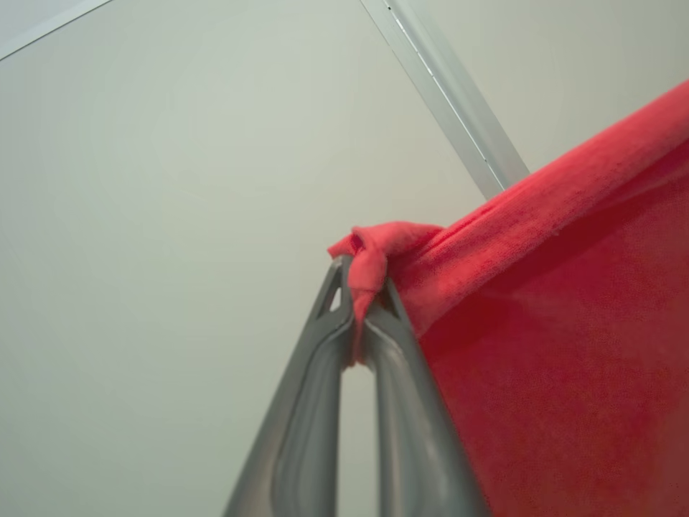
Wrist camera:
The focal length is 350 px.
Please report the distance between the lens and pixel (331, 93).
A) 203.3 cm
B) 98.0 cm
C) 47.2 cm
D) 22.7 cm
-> C
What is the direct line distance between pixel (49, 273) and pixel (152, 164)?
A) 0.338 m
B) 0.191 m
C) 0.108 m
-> B
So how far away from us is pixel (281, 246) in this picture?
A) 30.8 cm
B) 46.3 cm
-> B
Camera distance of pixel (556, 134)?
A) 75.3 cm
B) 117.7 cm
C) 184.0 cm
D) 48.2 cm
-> D
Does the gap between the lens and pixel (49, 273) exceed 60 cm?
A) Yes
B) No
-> B
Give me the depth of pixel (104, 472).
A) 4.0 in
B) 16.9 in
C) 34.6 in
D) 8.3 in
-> B
